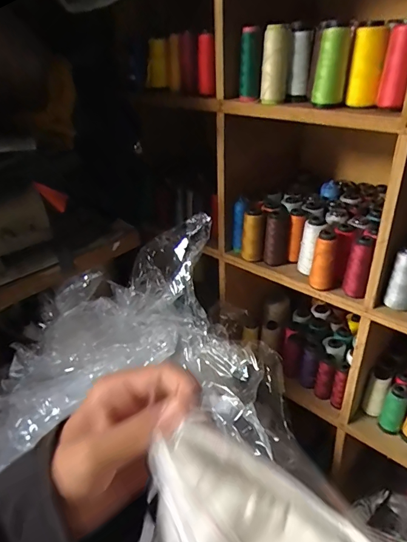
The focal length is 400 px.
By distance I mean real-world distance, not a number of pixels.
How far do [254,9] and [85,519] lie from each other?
30.57 inches

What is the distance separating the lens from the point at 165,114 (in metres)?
0.918

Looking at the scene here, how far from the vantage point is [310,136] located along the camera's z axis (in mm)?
959

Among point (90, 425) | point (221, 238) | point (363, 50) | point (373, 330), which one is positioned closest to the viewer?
point (90, 425)

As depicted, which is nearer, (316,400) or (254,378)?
(254,378)

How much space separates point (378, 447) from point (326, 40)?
0.772m

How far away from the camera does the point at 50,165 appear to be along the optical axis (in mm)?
739

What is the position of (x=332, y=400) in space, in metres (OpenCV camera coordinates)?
(0.292, 0.293, 0.900)

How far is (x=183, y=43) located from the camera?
77.0cm

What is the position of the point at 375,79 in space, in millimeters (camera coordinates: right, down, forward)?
(252, -280, 590)

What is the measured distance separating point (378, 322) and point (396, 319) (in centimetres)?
3.0

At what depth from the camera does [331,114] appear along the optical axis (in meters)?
0.631

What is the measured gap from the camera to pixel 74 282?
0.785m

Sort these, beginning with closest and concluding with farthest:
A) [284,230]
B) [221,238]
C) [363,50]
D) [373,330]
[363,50]
[373,330]
[284,230]
[221,238]

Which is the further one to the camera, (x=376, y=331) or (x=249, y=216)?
(x=249, y=216)

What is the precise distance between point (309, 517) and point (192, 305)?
596mm

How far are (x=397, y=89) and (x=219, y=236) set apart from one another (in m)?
0.445

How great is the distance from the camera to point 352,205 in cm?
83.6

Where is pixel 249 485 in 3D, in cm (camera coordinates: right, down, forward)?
(2.1, 9.6, 17.8)

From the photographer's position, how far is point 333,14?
818mm

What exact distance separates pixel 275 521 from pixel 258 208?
722mm

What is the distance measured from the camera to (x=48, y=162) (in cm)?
72.8

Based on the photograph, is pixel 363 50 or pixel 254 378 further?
pixel 254 378
